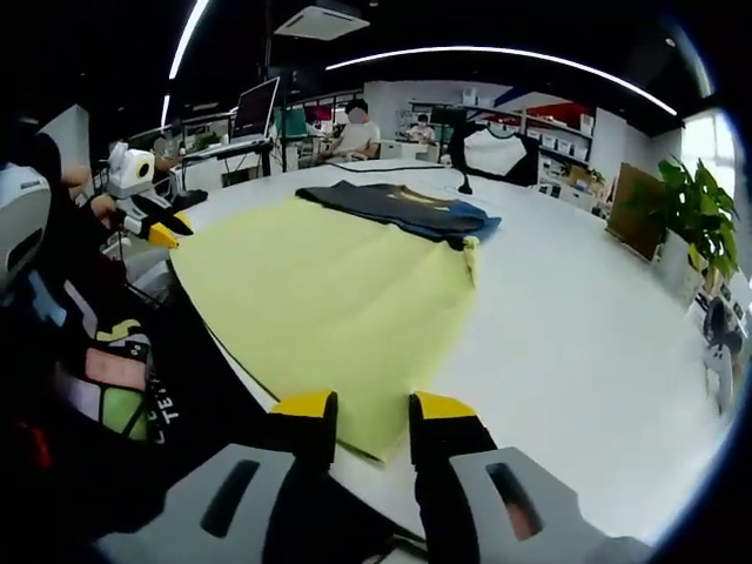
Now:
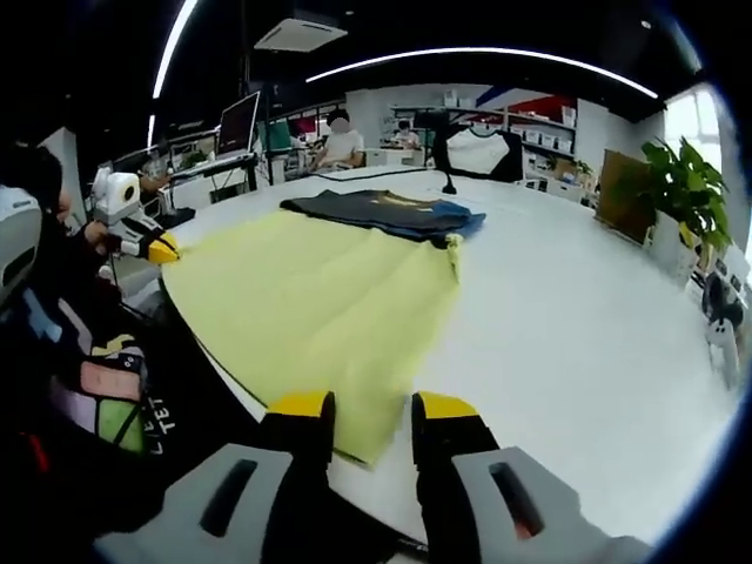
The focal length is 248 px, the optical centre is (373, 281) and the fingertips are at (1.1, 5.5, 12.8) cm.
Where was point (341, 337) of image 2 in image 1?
[357, 334]
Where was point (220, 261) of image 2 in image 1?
[233, 247]
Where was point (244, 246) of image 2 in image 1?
[258, 233]
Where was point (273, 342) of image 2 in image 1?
[286, 334]
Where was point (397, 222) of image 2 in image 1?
[414, 220]
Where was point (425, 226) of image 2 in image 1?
[443, 226]
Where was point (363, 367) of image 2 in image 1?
[379, 366]
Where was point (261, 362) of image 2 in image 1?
[274, 354]
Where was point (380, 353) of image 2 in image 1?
[395, 352]
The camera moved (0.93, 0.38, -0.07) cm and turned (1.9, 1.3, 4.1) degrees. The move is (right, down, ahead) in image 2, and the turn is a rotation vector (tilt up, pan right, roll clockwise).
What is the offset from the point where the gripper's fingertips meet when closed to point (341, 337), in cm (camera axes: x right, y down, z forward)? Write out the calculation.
Same point in image 1: (357, 334)
Lens distortion: too large to triangulate
Estimated depth ≈ 15.8 cm
Right of the camera = (x − centre x) × depth ÷ focal length = (341 − 373) × 15.8 ÷ 248 = -2.0 cm
Down from the camera = (y − centre y) × depth ÷ focal length = (337 − 281) × 15.8 ÷ 248 = 3.6 cm
From the fingertips = (right, down, depth) − fingertips = (-2.0, 3.6, 15.8) − (1.1, 5.5, 12.8) = (-3.1, -1.9, 3.0) cm
Is that point where the fingertips would close? no
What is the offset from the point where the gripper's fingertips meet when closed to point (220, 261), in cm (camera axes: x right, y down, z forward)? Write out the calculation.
Same point in image 1: (233, 247)
Lens distortion: too large to triangulate
Estimated depth ≈ 25.8 cm
Right of the camera ≈ -18.5 cm
Down from the camera ≈ -2.4 cm
From the fingertips = (right, down, depth) − fingertips = (-18.5, -2.4, 25.8) − (1.1, 5.5, 12.8) = (-19.6, -7.9, 13.0) cm
Is that point where the fingertips would close? no
